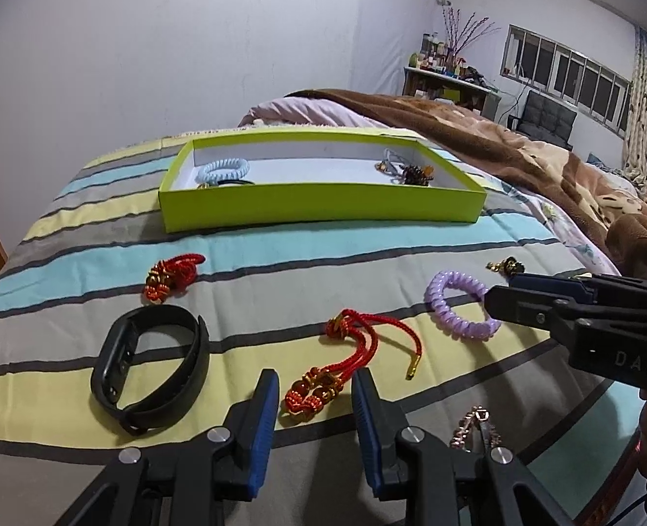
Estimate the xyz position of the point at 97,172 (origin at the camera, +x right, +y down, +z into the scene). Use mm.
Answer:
(-302, -134, 310)

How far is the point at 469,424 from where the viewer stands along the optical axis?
110mm

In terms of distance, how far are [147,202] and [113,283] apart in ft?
0.370

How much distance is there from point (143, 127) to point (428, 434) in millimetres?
1352

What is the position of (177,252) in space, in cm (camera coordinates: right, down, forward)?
(-9.9, -0.9, 18.7)

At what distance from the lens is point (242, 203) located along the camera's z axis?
0.202 m

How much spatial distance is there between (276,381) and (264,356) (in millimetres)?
30

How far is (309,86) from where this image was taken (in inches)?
59.52

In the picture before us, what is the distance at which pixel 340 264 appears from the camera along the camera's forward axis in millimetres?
192

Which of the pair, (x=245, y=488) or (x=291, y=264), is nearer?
(x=245, y=488)

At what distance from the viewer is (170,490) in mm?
54

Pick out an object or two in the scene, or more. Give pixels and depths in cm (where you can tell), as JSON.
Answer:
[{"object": "black wristband", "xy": [109, 368], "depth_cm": 10.2}, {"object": "pinkish chain", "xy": [472, 425]}, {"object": "small red knot charm", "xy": [171, 275], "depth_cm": 15.6}]

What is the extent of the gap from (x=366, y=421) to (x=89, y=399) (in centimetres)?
12.6

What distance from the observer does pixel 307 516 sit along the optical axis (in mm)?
78

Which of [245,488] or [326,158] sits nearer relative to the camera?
[245,488]

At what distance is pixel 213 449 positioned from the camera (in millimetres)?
63

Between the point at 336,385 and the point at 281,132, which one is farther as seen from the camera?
the point at 281,132

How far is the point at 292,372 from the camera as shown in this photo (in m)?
0.129
